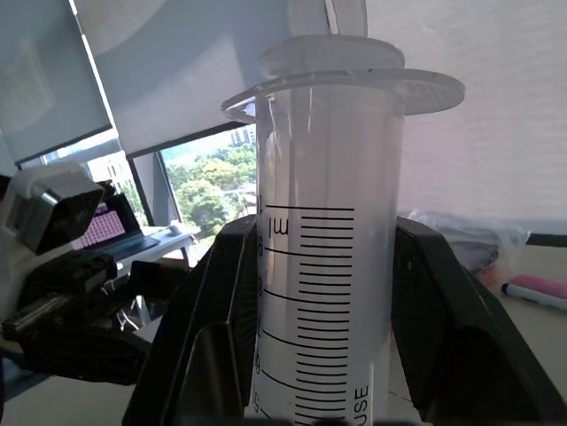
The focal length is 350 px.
camera-to-spot at pixel (28, 216) distance - 18.2 cm.
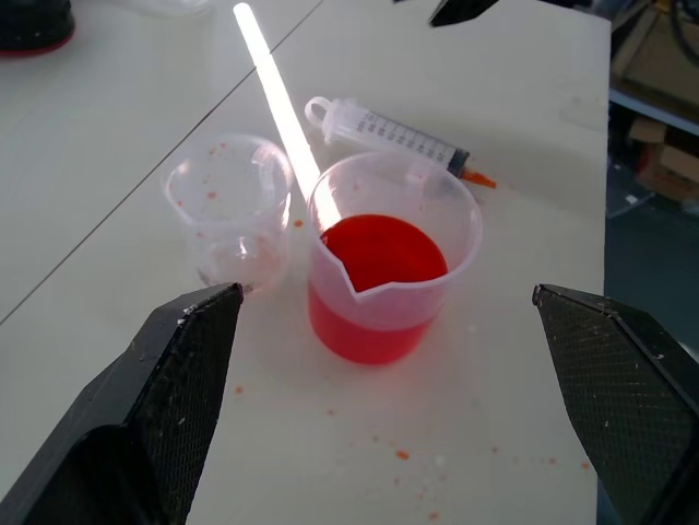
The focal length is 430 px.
camera-to-spot at pixel (363, 113) distance - 38.9 cm.
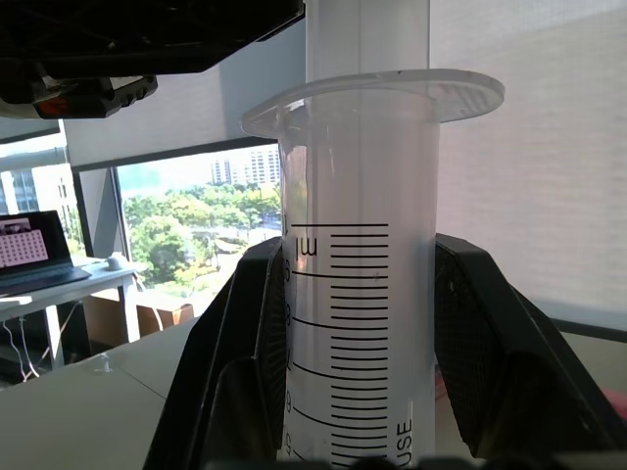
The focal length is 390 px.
camera-to-spot at pixel (313, 383) distance - 8.7 cm.
